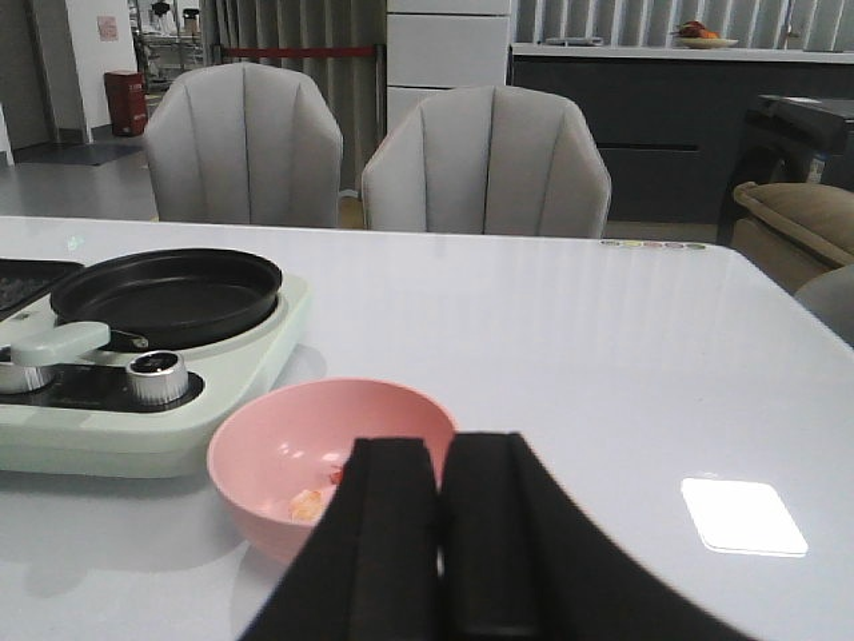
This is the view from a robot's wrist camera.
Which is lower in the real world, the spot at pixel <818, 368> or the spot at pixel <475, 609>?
It's the spot at pixel <818, 368>.
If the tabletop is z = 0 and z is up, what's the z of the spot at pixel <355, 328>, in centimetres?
Its height is 0.0 cm.
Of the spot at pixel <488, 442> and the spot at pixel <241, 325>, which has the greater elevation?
It's the spot at pixel <488, 442>.
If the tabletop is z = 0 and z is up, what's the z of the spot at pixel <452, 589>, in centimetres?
Its height is 20.1 cm.
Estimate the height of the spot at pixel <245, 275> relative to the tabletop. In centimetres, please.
It's 6.5 cm up.
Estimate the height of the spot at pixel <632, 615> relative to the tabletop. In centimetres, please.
Its height is 21.1 cm.
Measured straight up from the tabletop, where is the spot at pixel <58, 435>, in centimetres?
Its height is 5.3 cm.
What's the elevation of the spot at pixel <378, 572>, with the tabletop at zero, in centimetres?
It's 20.5 cm up.
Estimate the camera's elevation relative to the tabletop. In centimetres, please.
The camera is at 26.5 cm.
